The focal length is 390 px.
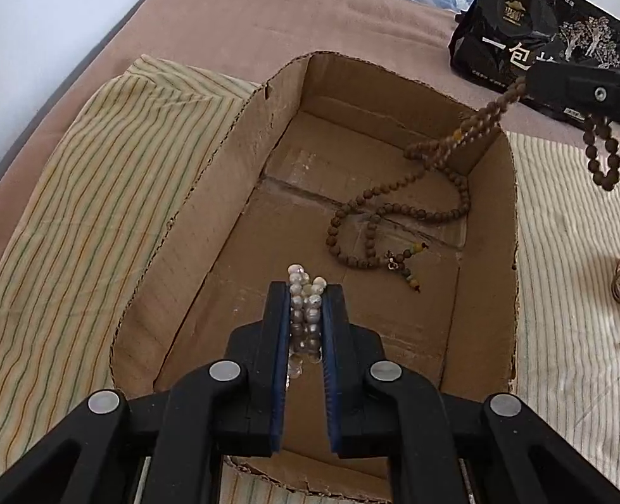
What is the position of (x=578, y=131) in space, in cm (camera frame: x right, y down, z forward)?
(34.5, -14.0, 39.5)

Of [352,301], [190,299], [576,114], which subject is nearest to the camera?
[190,299]

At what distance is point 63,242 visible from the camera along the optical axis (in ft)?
0.730

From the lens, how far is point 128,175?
0.253 meters

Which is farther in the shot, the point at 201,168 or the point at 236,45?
the point at 236,45

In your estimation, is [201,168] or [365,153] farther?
[365,153]

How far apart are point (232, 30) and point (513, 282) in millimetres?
363

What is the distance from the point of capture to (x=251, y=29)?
37.1 centimetres

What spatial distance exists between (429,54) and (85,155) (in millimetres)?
388

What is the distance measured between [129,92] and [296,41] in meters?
0.189

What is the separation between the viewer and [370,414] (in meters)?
0.074

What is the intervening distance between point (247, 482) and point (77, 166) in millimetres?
239

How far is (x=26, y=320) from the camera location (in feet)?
0.638

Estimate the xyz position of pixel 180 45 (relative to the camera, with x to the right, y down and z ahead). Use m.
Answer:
(-0.132, -0.205, 0.339)

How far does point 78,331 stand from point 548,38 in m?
0.518

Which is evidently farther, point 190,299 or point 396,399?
point 190,299

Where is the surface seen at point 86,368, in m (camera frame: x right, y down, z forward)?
(-0.126, 0.071, 0.191)

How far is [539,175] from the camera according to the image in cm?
32.9

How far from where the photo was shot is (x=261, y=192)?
0.862ft

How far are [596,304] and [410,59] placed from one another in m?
0.324

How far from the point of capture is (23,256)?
21.2cm

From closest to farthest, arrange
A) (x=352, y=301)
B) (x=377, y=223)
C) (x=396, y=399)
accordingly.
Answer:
(x=396, y=399) → (x=352, y=301) → (x=377, y=223)

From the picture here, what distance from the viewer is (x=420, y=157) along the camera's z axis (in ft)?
0.985
